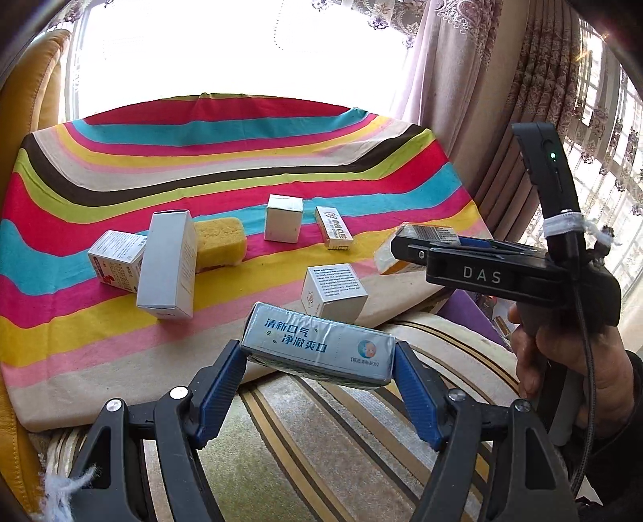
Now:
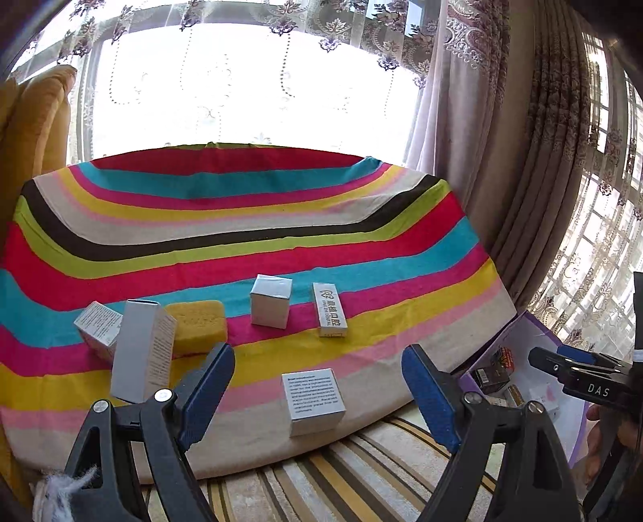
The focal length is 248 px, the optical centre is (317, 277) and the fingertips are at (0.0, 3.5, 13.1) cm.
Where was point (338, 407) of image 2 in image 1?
[361, 292]
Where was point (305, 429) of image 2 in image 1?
[333, 316]
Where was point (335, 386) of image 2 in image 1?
[355, 277]
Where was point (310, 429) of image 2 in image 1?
[337, 318]
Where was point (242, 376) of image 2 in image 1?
[263, 281]
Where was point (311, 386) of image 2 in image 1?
[335, 276]
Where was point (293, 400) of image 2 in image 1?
[322, 286]
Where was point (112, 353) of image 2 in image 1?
[135, 270]
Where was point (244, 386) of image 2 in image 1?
[266, 290]
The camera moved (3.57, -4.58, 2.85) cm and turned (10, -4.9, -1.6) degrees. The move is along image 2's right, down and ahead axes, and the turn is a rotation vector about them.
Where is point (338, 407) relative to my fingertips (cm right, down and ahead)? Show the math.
Match in image 1: (361, 292)
Lens distortion: too large to triangulate
Estimated depth ≈ 15.8 cm
Right of the camera ≈ 1.5 cm
Down from the camera ≈ 9.3 cm
From the fingertips = (right, down, depth) - fingertips = (1.5, 9.3, 15.8) - (0.0, 3.5, 13.1) = (1.5, 5.8, 2.7) cm
Between the fingers? no
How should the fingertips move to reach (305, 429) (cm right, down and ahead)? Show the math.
Match in image 1: (333, 316)
Lens distortion: too large to triangulate
Estimated depth ≈ 16.3 cm
Right of the camera ≈ -0.9 cm
Down from the camera ≈ 11.6 cm
From the fingertips = (right, down, depth) - fingertips = (-0.9, 11.6, 16.3) - (0.0, 3.5, 13.1) = (-0.9, 8.1, 3.2) cm
Between the fingers? no
